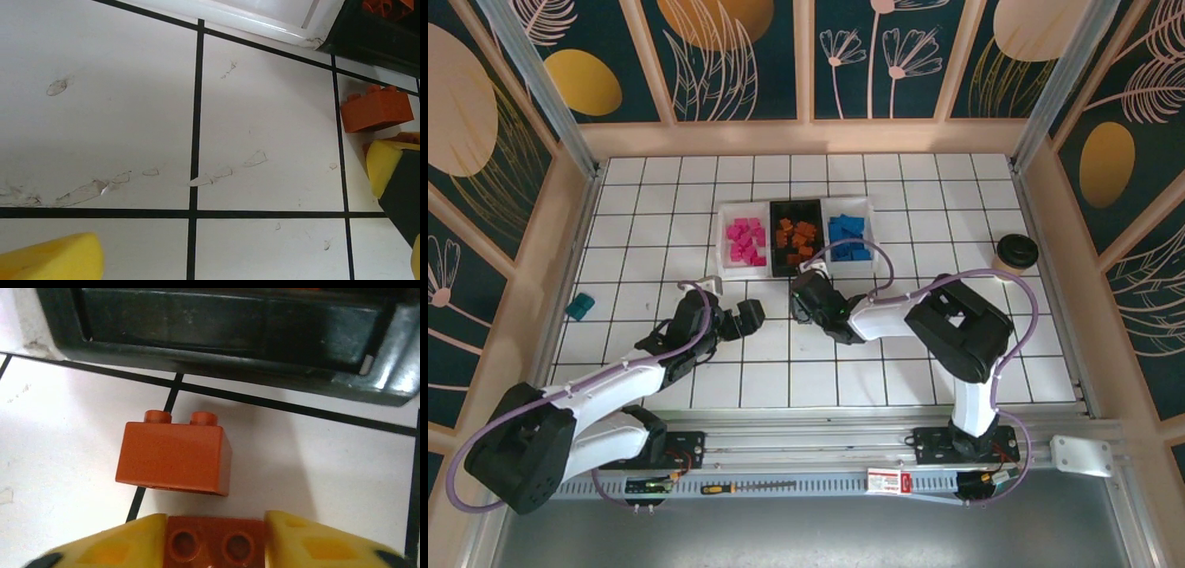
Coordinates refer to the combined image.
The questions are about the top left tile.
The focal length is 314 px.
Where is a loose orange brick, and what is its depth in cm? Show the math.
Pixel: (378, 110)
Endpoints: (341, 116), (408, 98)
Size in pixels = √((408 - 341)² + (116 - 98)²) = 69 px
Physical size ≈ 4.3 cm
Distance from the camera = focal length · physical size / size in pixels = 314 · 4.3 / 69 = 19.6 cm
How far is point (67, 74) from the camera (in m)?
0.14
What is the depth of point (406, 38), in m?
0.20
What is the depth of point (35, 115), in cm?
12.5
